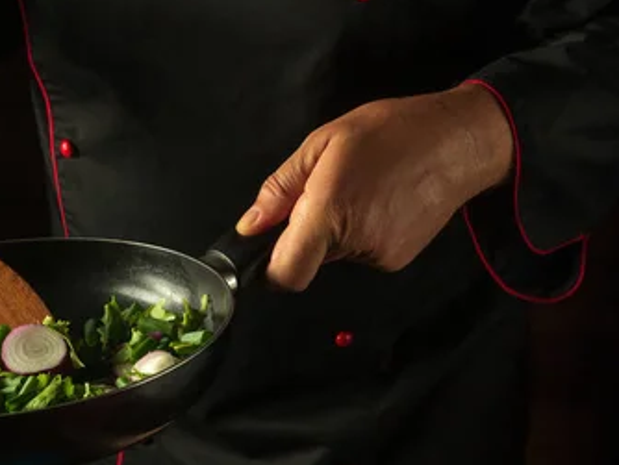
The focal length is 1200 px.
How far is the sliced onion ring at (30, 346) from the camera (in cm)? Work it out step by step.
Edges: (0, 349), (69, 349)
Physical size ≈ 4.5 cm
Size in the image = 69 - 0 = 69 px
Depth = focal length × physical size / size in the image = 1200 × 4.5 / 69 = 78.3 cm
